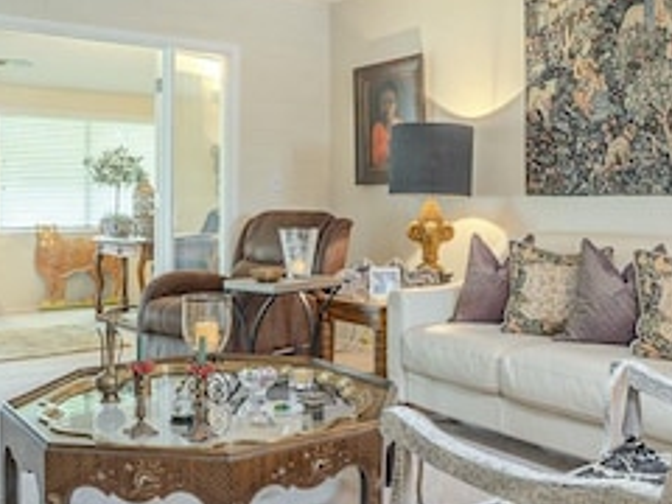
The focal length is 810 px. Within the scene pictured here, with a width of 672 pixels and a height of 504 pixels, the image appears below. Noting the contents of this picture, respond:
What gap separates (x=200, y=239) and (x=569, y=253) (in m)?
2.58

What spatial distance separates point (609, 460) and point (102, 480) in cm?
133

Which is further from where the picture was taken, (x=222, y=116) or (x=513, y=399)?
(x=222, y=116)

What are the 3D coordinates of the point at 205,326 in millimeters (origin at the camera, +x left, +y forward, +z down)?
(412, 2604, 230)

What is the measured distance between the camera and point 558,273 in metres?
3.56

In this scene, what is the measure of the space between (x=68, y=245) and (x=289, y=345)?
159 inches

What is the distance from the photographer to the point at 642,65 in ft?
12.1

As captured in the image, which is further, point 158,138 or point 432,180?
point 158,138

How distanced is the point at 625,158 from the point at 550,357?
1.22m

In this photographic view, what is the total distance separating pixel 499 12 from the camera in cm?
443

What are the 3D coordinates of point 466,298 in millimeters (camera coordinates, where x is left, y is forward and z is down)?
(-623, 3892, 212)

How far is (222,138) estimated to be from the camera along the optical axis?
5.39 metres

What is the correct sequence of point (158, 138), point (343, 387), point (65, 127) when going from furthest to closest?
point (65, 127), point (158, 138), point (343, 387)

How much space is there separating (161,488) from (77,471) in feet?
0.77

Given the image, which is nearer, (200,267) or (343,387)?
(343,387)

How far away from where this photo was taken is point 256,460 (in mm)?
2267

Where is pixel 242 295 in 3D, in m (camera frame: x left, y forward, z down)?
(0.51, 4.51, 0.23)

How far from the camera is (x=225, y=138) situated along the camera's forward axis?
5382mm

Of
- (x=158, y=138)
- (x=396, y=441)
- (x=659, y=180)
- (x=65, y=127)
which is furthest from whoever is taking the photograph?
(x=65, y=127)

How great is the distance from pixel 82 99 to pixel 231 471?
6.46 m

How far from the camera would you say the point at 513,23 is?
14.3 feet

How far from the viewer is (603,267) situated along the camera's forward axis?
342cm

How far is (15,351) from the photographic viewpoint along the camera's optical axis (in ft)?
18.7
